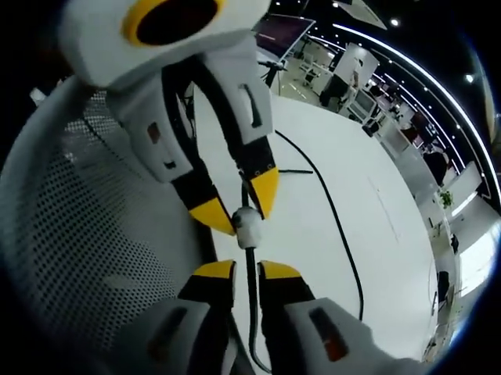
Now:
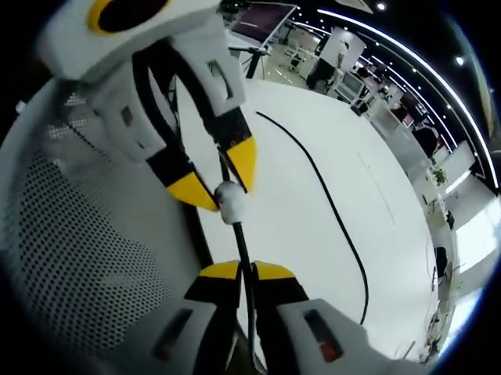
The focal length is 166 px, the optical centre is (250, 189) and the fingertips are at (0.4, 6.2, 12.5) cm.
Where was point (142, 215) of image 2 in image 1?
[153, 220]
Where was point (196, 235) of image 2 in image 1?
[206, 248]
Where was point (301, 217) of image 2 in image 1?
[310, 239]
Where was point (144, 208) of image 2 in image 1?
[155, 214]
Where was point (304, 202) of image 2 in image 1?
[314, 225]
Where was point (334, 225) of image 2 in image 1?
[340, 248]
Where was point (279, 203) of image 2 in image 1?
[290, 225]
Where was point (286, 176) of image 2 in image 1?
[299, 199]
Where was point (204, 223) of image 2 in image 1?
[216, 238]
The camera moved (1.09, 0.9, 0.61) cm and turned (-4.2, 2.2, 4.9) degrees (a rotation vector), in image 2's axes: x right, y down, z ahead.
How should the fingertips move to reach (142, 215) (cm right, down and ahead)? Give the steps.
Same point in image 1: (153, 220)
Lens distortion: too large to triangulate
Estimated depth: about 21.0 cm
Right of the camera: about -16.2 cm
Down from the camera: about 3.9 cm
From the fingertips = (right, down, depth) - fingertips = (-16.2, 3.9, 21.0) - (0.4, 6.2, 12.5) = (-16.6, -2.3, 8.5) cm
Would the fingertips close on that exact spot? no
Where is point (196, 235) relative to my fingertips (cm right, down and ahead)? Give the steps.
Same point in image 1: (206, 248)
Lens distortion: small
With the camera's turn undone = (206, 248) rotated by (4.2, -2.2, -4.9) degrees = (205, 239)
Parallax in x = 205 - 196 = 9 px, too small to triangulate
Estimated depth: about 23.0 cm
Right of the camera: about -7.9 cm
Down from the camera: about 6.8 cm
From the fingertips = (right, down, depth) - fingertips = (-7.9, 6.8, 23.0) - (0.4, 6.2, 12.5) = (-8.3, 0.6, 10.5) cm
Would the fingertips close on that exact spot? no
